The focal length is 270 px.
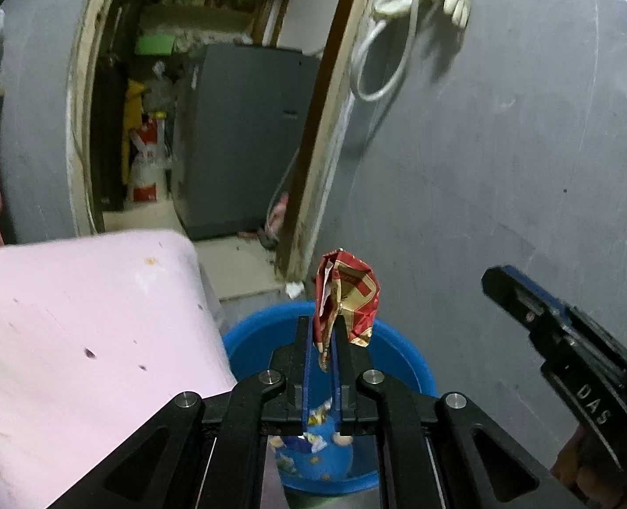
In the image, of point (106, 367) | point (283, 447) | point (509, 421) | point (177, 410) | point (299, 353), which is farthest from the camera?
point (509, 421)

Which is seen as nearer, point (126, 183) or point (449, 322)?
point (449, 322)

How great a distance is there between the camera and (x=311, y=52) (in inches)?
40.34

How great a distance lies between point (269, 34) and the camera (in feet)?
4.35

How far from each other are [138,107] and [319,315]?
1.58 m

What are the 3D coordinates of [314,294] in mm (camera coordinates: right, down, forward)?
(4, 150, 1003)

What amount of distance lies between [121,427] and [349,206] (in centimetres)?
88.3

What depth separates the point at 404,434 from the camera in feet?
0.17

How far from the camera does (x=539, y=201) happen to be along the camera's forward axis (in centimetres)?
40.4

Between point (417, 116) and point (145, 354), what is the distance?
0.77 meters

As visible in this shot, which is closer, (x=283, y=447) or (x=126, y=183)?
(x=283, y=447)

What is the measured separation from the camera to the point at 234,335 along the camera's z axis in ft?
1.04

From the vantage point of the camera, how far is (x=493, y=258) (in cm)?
51.4

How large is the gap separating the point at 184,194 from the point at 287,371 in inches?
45.38

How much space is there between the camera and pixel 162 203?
1.36 meters

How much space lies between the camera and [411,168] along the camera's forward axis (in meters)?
0.68

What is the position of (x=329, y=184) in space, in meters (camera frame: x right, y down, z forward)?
(0.052, -0.226, 0.852)

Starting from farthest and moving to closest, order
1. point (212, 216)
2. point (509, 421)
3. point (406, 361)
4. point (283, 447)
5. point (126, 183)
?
point (126, 183)
point (212, 216)
point (509, 421)
point (283, 447)
point (406, 361)

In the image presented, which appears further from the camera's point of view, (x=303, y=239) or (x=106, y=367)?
(x=303, y=239)

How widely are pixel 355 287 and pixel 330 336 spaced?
1.03 inches

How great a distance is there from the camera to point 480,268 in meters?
0.55

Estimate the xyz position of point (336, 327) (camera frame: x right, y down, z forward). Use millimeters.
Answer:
(9, 30, 107)

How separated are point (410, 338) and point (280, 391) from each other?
30.06 inches
